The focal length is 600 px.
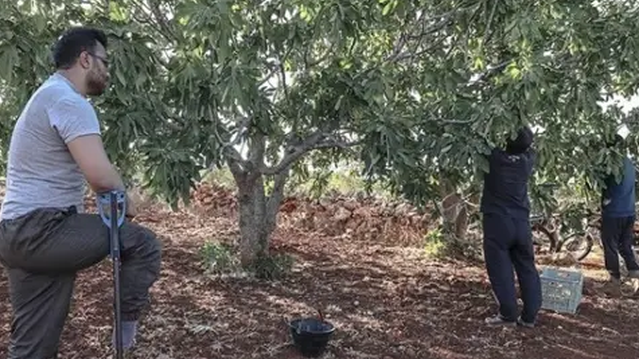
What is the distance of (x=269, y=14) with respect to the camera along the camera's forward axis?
4.14 meters

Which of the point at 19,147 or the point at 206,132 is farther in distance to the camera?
the point at 206,132

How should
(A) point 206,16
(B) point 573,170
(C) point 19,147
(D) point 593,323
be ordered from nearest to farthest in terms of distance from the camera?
(C) point 19,147, (A) point 206,16, (D) point 593,323, (B) point 573,170

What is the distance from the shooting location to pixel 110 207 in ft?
7.13

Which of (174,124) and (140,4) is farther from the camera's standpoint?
(140,4)

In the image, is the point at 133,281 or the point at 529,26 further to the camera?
the point at 529,26

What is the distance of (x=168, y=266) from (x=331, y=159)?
1.98 metres

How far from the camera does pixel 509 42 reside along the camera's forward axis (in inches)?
175

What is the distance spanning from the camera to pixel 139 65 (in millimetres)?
3123

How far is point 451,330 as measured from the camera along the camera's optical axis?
13.6 feet

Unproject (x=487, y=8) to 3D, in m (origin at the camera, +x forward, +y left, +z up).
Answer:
(4.50, -1.21, 1.23)

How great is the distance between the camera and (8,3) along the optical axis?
9.86 ft

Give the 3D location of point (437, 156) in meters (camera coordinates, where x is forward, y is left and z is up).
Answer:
(4.04, -0.78, 0.15)

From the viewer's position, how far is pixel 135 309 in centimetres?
247

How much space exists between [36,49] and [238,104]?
1.07m

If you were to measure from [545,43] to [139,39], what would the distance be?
2.91 meters

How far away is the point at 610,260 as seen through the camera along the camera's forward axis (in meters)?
5.69

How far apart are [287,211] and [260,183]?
4591 millimetres

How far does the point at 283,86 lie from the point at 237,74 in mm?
1401

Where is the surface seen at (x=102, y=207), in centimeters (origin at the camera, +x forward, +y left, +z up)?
(219, 81, -11)

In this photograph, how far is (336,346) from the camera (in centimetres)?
367

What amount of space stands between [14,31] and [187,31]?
863 millimetres

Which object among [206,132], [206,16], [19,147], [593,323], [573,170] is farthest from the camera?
[573,170]
